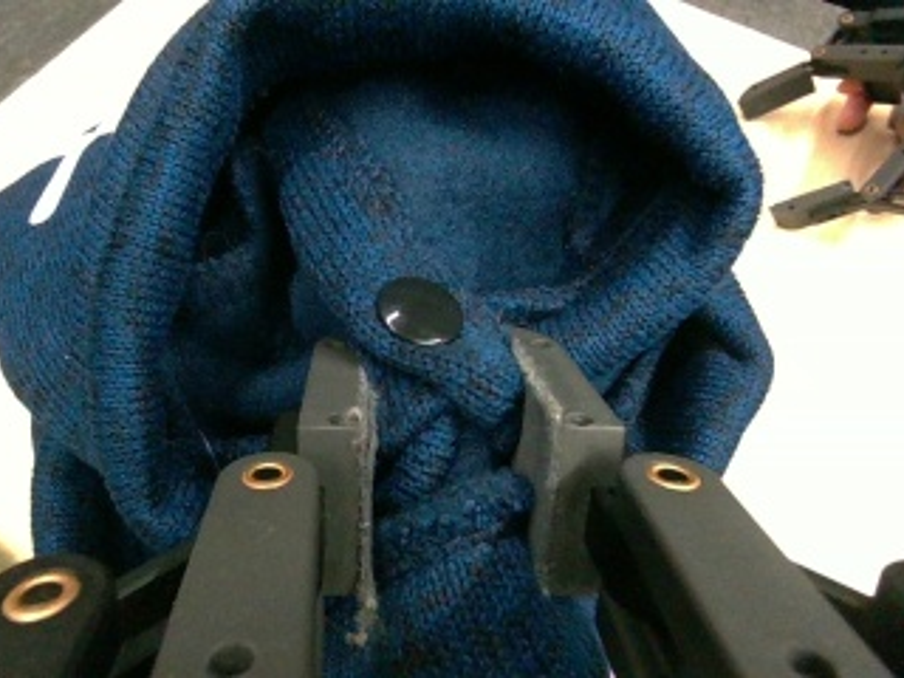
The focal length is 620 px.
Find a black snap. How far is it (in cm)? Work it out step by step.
Pixel: (419, 309)
Edge pixels: (377, 312), (461, 312)
Span in the image = 461 - 377 = 84 px
Real span ≈ 1.3 cm
Depth = focal length · real span / span in the image = 620 · 1.3 / 84 = 9.6 cm
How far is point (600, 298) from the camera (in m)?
0.100
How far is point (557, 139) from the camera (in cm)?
10.5
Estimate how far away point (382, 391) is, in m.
0.092
